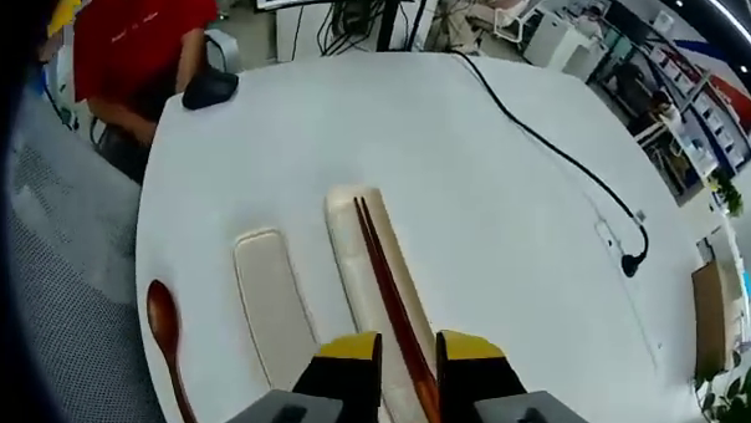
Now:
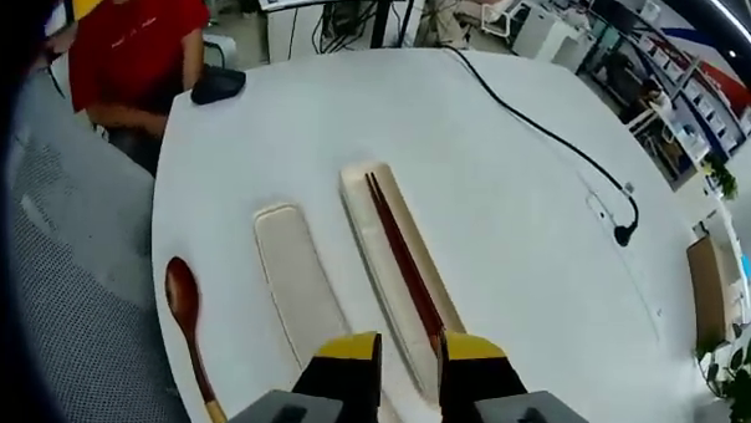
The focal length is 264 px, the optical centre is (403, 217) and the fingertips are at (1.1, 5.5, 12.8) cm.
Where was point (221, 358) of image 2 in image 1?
[202, 380]
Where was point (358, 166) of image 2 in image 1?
[347, 188]
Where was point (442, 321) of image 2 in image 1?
[425, 359]
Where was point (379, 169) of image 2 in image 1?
[370, 194]
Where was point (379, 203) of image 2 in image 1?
[367, 231]
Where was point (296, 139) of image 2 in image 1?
[285, 154]
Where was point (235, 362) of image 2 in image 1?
[215, 385]
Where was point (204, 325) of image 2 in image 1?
[184, 349]
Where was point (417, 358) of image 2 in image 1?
[397, 400]
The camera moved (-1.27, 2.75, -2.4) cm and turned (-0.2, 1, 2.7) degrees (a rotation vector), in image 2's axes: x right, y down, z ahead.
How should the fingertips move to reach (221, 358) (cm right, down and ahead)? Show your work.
Same point in image 1: (202, 380)
Lens distortion: too large to triangulate
Depth by eye: about 16.0 cm
Right of the camera: about -15.5 cm
Down from the camera: about 12.1 cm
Offset = (right, down, depth) - fingertips = (-15.5, 12.1, 16.0) - (1.1, 5.5, 12.8) = (-16.6, 6.6, 3.2) cm
Between the fingers? no
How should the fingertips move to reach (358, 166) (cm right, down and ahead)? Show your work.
Same point in image 1: (347, 188)
Lens distortion: small
With the camera's turn undone = (347, 188) rotated by (0.2, -1, -2.7) degrees = (341, 190)
Shift in y = 190 - 166 = 24 px
Pixels from centre = 190 - 217 = -27 px
Depth = (focal length * move down - pixels from centre * move ahead) / shift = (264 * 2.75 - (-27) * (-2.4)) / 24 = (726 - 64.8) / 24 = 661.2 / 24 = 27.6 cm
Right of the camera = (x - centre x) * depth / focal length = (358 - 403) * 27.6 / 264 = -4.7 cm
Down from the camera = (y - centre y) * depth / focal length = (166 - 217) * 27.6 / 264 = -5.3 cm
Offset = (right, down, depth) - fingertips = (-4.7, -5.3, 27.6) - (1.1, 5.5, 12.8) = (-5.8, -10.8, 14.8) cm
Between the fingers? no
